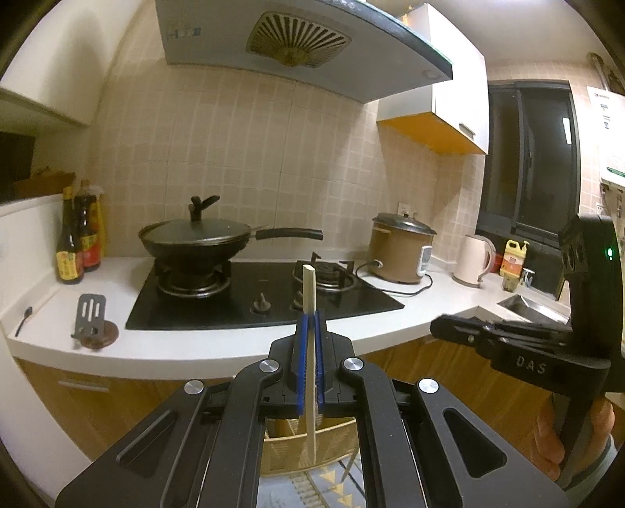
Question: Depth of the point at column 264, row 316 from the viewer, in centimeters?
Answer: The camera is 51.6 cm from the point at column 264, row 316.

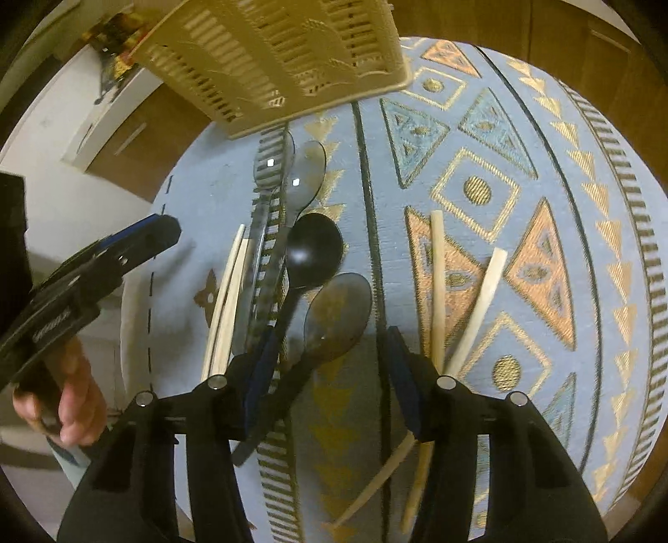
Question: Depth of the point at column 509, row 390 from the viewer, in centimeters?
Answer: The camera is 9.7 cm from the point at column 509, row 390.

